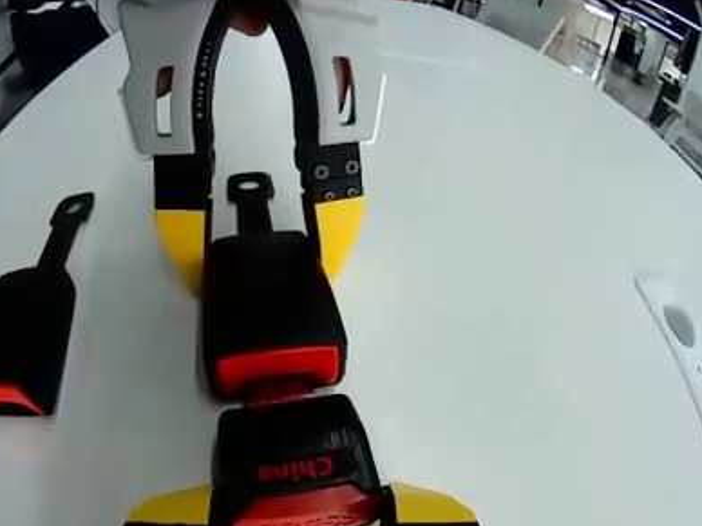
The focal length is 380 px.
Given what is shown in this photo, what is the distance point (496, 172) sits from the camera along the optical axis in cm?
30.1

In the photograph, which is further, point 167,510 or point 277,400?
point 277,400

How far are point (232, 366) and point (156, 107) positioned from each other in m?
0.099

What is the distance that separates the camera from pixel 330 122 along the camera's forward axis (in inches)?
5.47

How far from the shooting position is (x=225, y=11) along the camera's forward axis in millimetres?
117

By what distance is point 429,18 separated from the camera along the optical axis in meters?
0.928

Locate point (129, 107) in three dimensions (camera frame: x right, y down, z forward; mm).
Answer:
(-77, -61, 117)

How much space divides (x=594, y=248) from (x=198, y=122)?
28.2 centimetres

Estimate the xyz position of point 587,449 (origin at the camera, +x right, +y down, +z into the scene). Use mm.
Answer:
(120, 81, 145)

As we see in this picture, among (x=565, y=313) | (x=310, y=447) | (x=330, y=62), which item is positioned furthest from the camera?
(x=565, y=313)

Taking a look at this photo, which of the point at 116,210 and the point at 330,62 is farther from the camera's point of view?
the point at 116,210

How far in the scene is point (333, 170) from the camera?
5.83 inches

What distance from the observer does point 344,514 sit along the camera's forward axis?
0.097 meters

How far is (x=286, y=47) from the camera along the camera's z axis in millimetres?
127

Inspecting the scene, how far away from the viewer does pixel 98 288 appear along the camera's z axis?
168 millimetres

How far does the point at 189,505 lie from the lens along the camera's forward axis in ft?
0.255

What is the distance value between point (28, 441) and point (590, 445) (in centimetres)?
26.1

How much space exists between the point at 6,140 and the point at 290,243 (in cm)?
41.4

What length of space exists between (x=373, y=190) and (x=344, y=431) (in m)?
0.171

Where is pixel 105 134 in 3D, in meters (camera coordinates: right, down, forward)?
(-0.217, -0.131, 0.291)

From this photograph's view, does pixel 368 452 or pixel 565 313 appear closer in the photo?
pixel 368 452

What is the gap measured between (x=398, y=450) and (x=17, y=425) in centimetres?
16.7

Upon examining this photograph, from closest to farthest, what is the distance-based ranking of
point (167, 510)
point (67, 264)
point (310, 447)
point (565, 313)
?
point (167, 510), point (310, 447), point (67, 264), point (565, 313)
